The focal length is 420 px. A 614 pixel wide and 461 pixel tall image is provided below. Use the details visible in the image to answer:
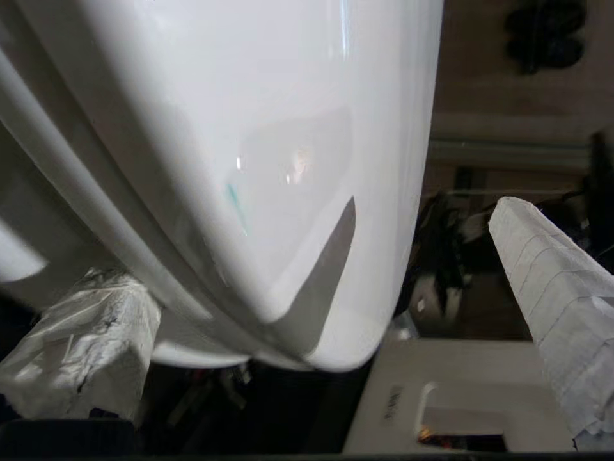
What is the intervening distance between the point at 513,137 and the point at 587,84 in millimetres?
500

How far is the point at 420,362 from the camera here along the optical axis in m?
0.40

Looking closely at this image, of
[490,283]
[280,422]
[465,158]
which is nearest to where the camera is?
[280,422]

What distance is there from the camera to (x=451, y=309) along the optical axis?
0.57 m

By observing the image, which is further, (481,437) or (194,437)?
(194,437)

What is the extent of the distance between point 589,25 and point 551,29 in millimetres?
101

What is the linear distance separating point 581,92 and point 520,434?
1335 millimetres

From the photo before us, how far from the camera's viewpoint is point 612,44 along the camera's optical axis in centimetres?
125.9

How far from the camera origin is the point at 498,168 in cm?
109.6

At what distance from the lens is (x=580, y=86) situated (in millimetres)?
1319

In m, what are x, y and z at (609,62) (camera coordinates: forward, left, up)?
(1.277, -0.918, 0.511)

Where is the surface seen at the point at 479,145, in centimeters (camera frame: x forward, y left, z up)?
(107.3, -44.2, 21.6)

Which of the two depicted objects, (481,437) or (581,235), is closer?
(481,437)

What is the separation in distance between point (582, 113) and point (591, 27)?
9.77 inches

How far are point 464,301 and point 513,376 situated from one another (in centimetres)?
21.8

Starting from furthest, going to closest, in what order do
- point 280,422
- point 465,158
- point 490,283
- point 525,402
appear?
point 465,158 → point 490,283 → point 280,422 → point 525,402

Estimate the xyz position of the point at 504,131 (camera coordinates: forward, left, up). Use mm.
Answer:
(1058, -500, 249)

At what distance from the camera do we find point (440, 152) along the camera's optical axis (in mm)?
1118

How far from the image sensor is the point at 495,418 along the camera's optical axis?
361 mm

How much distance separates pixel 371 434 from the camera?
359mm

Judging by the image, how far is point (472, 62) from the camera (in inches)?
55.10

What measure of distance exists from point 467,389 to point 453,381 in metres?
0.01
